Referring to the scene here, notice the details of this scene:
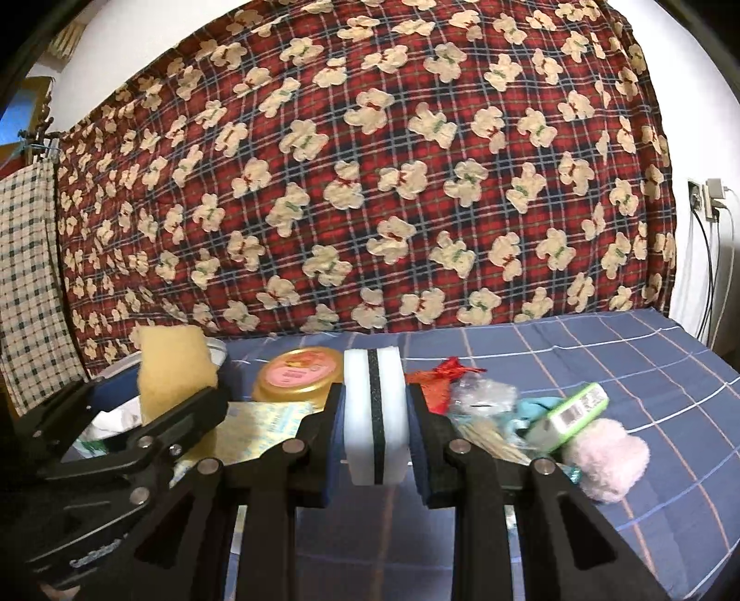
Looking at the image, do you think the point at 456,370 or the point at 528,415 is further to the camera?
the point at 456,370

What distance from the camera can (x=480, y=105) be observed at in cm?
32.8

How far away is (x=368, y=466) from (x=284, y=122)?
465 millimetres

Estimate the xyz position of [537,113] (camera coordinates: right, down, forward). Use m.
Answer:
(0.272, -0.340, 0.320)

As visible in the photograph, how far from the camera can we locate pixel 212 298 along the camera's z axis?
19.19 inches

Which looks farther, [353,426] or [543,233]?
[543,233]

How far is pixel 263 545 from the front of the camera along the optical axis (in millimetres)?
41

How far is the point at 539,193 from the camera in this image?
37.2 cm

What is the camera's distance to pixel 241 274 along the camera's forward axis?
46.2 cm

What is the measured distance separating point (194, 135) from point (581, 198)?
70.9 cm

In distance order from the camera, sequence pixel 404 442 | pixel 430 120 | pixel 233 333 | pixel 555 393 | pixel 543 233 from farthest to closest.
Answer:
pixel 233 333 > pixel 543 233 > pixel 430 120 > pixel 555 393 > pixel 404 442

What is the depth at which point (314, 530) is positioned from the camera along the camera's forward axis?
15.6cm

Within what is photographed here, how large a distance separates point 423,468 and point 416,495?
136 millimetres

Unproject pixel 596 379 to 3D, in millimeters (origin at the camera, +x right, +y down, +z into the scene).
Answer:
(267, 73, 257)

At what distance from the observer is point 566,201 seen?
0.364 metres

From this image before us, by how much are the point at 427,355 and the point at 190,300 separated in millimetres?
471

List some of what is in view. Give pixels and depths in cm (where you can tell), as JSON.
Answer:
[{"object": "red teddy-print blanket", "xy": [370, 184], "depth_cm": 39.1}, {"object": "yellow sponge", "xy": [173, 375], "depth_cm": 10.9}, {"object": "red pouch", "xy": [443, 375], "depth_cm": 29.2}, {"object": "green-edged packet", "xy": [569, 411], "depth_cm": 16.6}, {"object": "gold-lidded jar", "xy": [296, 377], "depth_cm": 27.3}, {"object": "clear plastic wrap", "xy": [481, 397]}]

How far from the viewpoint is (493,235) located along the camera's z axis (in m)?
0.412
